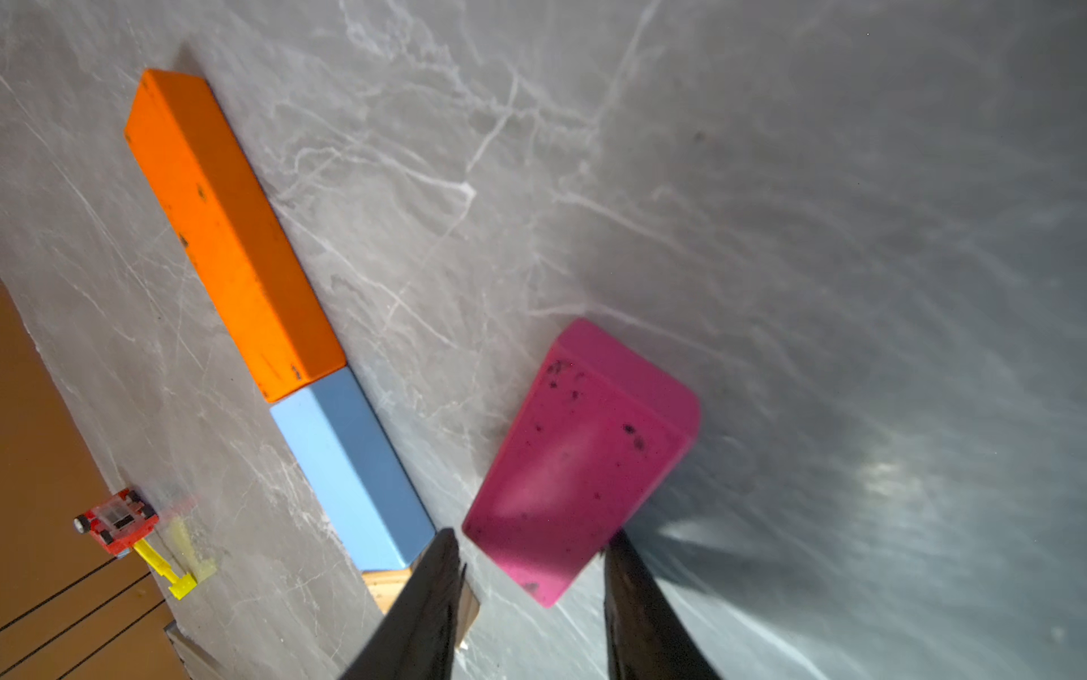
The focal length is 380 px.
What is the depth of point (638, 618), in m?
0.067
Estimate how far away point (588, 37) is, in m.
0.065
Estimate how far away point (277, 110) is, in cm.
10.3
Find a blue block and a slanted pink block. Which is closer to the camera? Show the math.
Blue block: pixel (326, 419), depth: about 11.1 cm
Slanted pink block: pixel (606, 426), depth: about 6.9 cm
Comparison: 6.9 < 11.1
Closer to the camera: slanted pink block
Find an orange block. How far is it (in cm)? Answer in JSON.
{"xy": [179, 135], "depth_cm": 10.2}
